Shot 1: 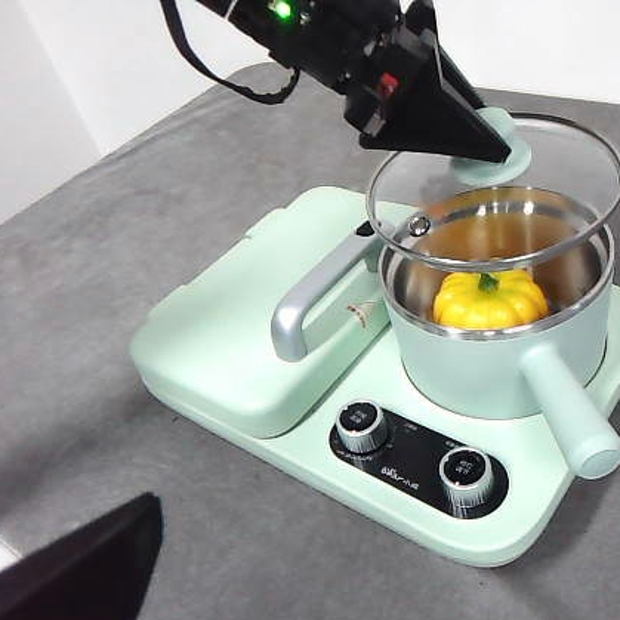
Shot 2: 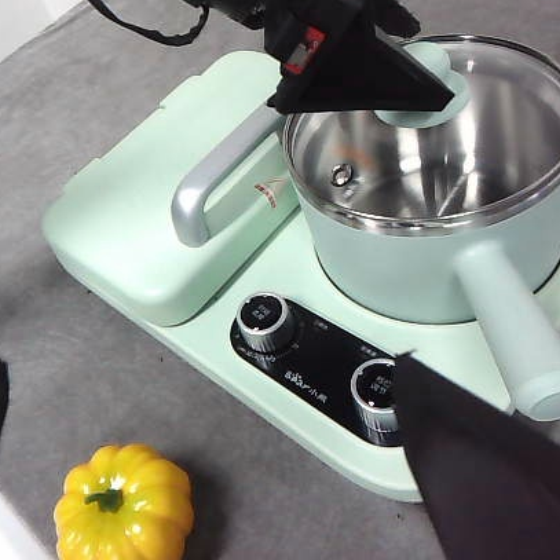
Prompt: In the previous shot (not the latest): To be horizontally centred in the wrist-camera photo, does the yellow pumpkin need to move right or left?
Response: left

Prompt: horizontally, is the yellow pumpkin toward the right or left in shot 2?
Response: left

